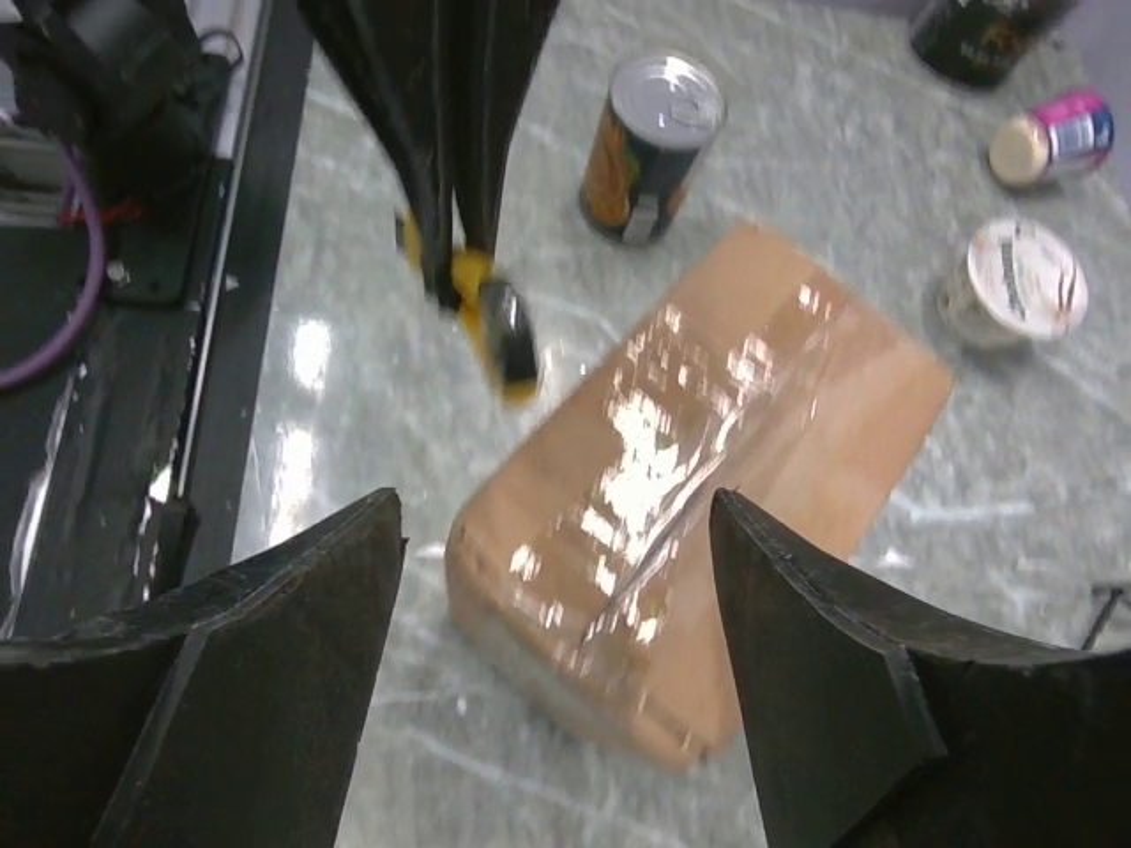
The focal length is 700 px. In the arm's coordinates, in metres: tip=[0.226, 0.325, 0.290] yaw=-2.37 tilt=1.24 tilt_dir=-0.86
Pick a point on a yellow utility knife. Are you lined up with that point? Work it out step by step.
Yellow utility knife: at (492, 310)
Going straight down, the gripper lands at: (524, 552)
Gap right in the image ~ -0.016 m
Gap up in the image ~ 0.050 m
Image right, in the arm's axes = (cos(yaw), sin(yaw)) = (cos(-2.37), sin(-2.37)) = (-0.717, -0.697)
Image up, in the arm's axes = (-sin(yaw), cos(yaw)) = (0.697, -0.717)
Move = gap right * image right + gap up * image up = -0.016 * (-0.717, -0.697) + 0.050 * (0.697, -0.717) = (0.046, -0.025) m
New position = tip + move = (0.226, 0.325) + (0.046, -0.025) = (0.272, 0.300) m
Length of the move = sqrt(0.046**2 + (-0.025)**2) = 0.052 m
Lined up (within 0.02 m)? 0.052 >= 0.02, so no
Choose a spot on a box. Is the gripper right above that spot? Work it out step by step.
Box: at (764, 384)
Going straight down, the gripper lands at: (524, 552)
Gap right in the image ~ 0.078 m
Gap up in the image ~ 0.059 m
Image right, in the arm's axes = (cos(yaw), sin(yaw)) = (cos(-2.37), sin(-2.37)) = (-0.717, -0.697)
Image up, in the arm's axes = (-sin(yaw), cos(yaw)) = (0.697, -0.717)
Move = gap right * image right + gap up * image up = 0.078 * (-0.717, -0.697) + 0.059 * (0.697, -0.717) = (-0.015, -0.097) m
New position = tip + move = (0.226, 0.325) + (-0.015, -0.097) = (0.211, 0.228) m
Length of the move = sqrt((-0.015)**2 + (-0.097)**2) = 0.098 m
Lined up (within 0.02 m)? 0.098 >= 0.02, so no
